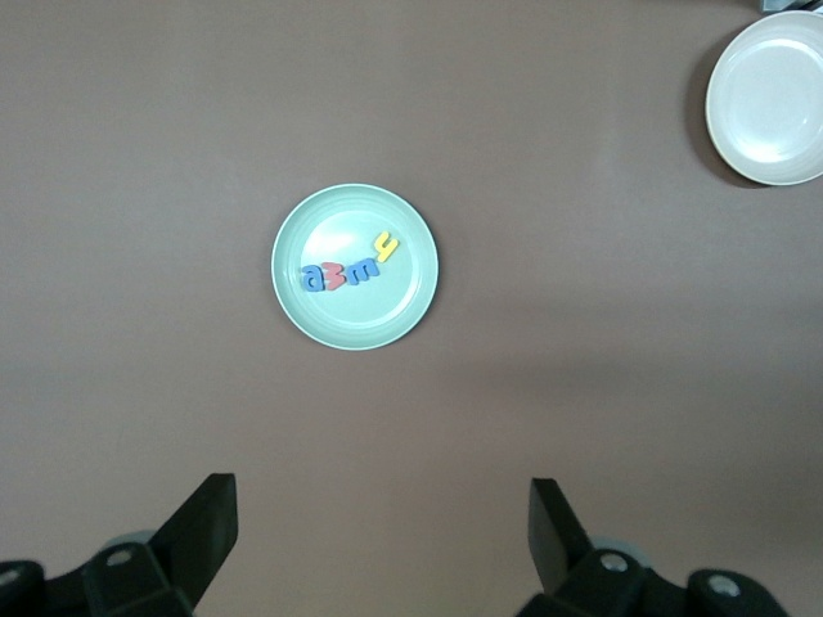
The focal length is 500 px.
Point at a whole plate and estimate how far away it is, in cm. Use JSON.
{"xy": [764, 97], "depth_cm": 60.6}
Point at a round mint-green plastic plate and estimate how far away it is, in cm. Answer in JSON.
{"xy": [352, 288], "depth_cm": 61.9}
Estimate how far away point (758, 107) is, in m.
0.61
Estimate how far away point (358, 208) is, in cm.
60.6
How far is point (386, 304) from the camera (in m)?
0.62
